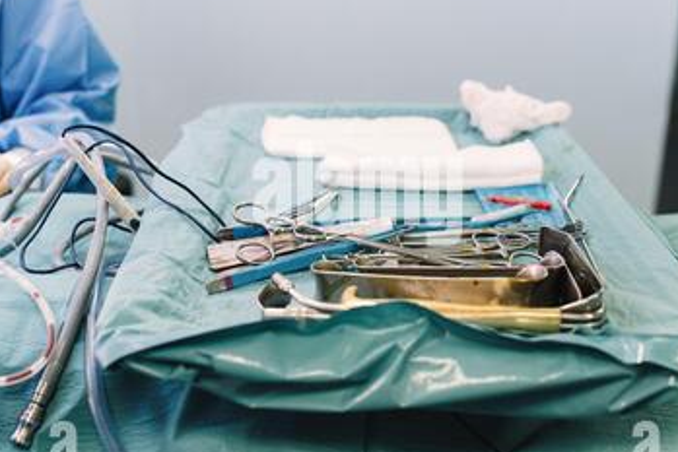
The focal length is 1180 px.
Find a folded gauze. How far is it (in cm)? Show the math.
Location: (436, 169)
Edge pixels: (317, 175), (542, 163)
Size in pixels = √((542 − 317)² + (175 − 163)²) = 225 px
Real size ≈ 27.9 cm
Distance from the camera = focal length × real size ÷ size in pixels = 1180 × 27.9 ÷ 225 = 146.3 cm
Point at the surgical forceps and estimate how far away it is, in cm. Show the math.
Location: (274, 229)
Edge pixels: (232, 237), (335, 198)
Size in pixels = √((335 − 232)² + (237 − 198)²) = 110 px
Real size ≈ 12.1 cm
Distance from the camera = focal length × real size ÷ size in pixels = 1180 × 12.1 ÷ 110 = 129.8 cm
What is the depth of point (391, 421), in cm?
114.8
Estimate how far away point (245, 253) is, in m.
1.254
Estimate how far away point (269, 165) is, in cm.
151.8
